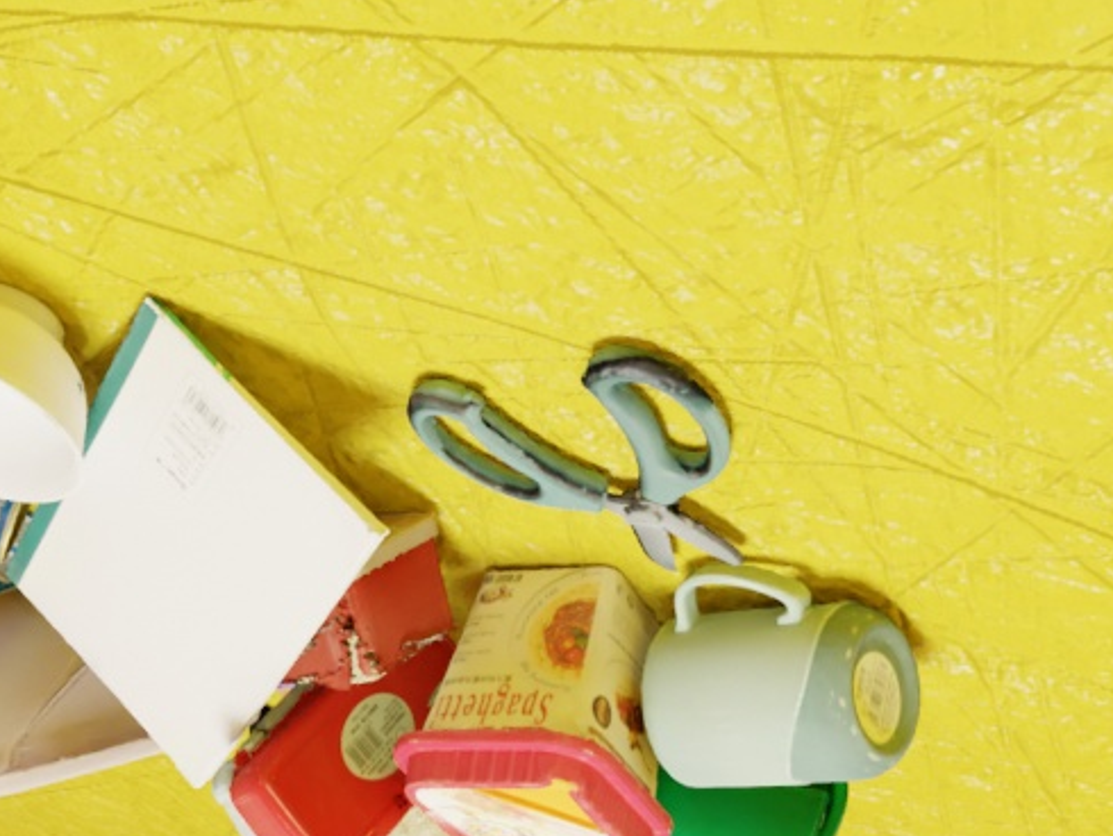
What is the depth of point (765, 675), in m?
0.923
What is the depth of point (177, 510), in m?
0.960
